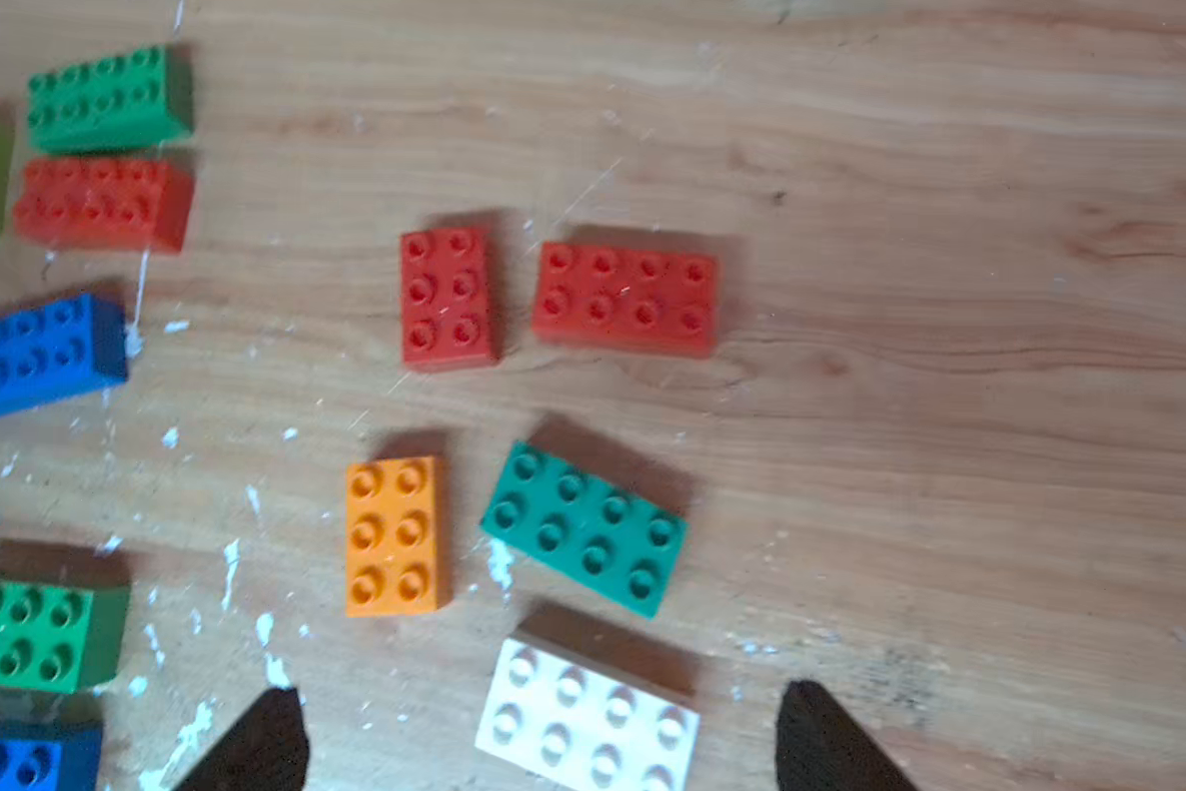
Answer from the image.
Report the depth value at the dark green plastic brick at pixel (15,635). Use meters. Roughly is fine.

0.24 meters

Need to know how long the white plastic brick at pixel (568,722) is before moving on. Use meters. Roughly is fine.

0.06 meters

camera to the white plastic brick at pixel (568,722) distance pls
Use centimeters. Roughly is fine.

21 centimeters

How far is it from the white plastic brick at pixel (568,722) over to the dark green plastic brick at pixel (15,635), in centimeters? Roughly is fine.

20 centimeters

